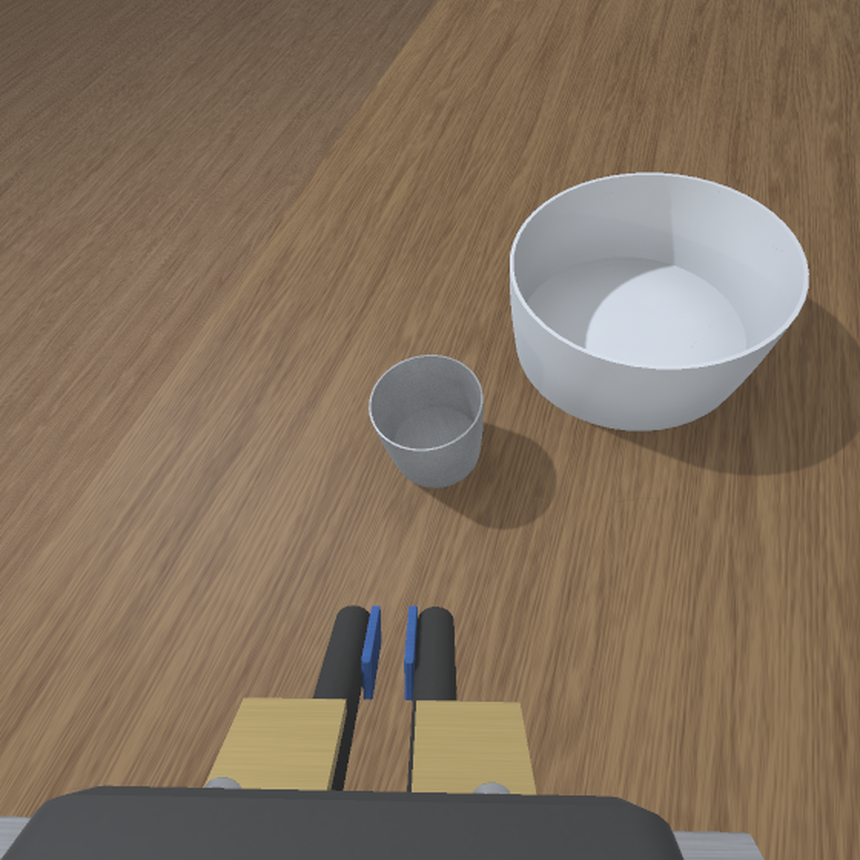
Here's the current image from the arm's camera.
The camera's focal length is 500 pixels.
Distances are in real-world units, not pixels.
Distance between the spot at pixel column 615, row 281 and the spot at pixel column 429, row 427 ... 0.192m
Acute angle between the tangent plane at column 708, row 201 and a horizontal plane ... 89°
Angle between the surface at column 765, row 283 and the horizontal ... 86°
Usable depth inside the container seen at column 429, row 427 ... 0.053m
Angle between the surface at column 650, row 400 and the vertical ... 4°
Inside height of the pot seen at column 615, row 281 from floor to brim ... 0.068m
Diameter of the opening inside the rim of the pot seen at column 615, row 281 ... 0.167m
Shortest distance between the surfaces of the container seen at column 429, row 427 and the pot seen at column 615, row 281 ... 0.046m
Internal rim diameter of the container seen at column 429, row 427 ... 0.065m
